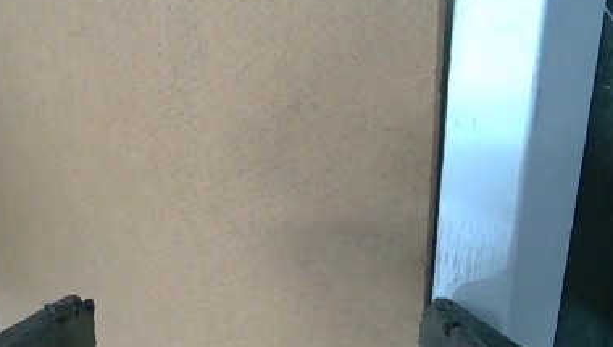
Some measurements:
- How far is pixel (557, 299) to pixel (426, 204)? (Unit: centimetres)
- Roughly 3.6 cm
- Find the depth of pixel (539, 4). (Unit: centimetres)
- Roughly 12.7 cm
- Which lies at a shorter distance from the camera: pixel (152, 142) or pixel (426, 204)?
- Pixel (426, 204)
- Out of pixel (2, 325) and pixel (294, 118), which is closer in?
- Pixel (294, 118)
